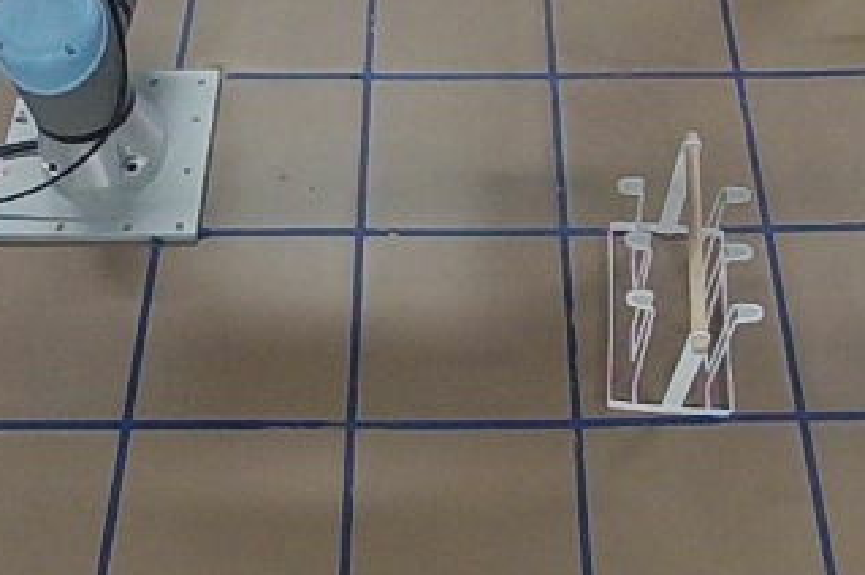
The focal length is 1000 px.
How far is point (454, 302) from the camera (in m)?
1.135
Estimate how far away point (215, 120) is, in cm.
125.8
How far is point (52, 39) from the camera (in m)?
1.020
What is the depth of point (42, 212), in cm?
117.7
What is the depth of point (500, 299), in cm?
113.7
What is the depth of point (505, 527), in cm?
100.5
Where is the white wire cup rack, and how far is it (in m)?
(668, 310), 1.118 m
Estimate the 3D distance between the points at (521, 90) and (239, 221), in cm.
39.4
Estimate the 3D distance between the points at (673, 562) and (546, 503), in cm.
13.7
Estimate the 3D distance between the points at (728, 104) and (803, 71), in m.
0.121
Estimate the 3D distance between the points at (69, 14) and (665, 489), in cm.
78.3
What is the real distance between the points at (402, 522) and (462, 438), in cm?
10.9
